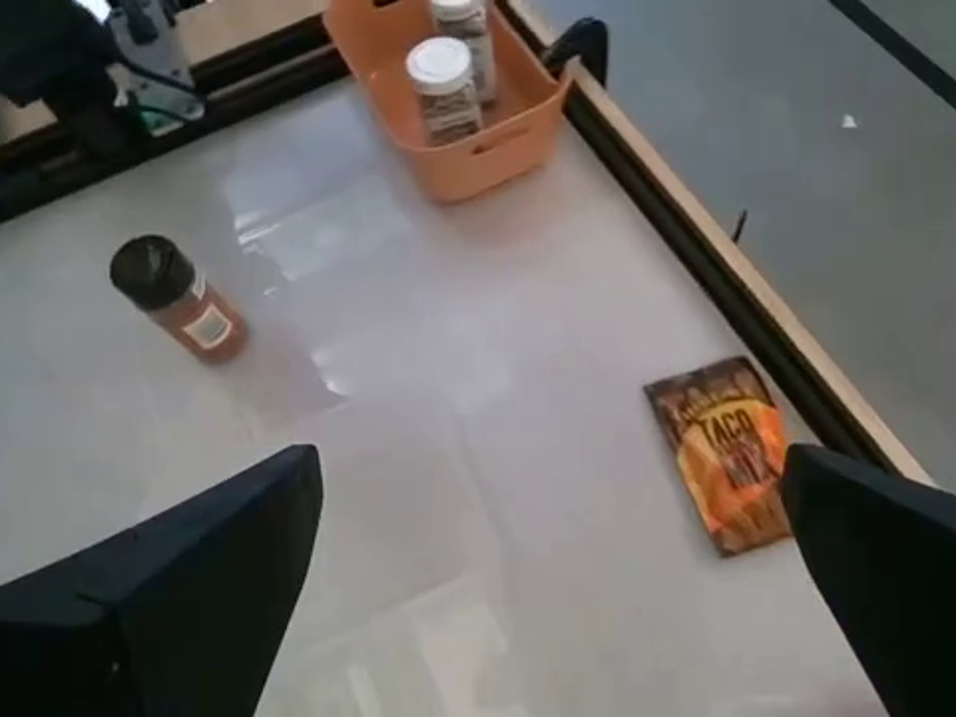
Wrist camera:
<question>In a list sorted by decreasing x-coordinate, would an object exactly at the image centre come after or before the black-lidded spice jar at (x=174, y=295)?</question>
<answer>Before</answer>
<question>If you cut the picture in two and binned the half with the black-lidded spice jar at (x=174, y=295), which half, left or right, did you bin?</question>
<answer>Left</answer>
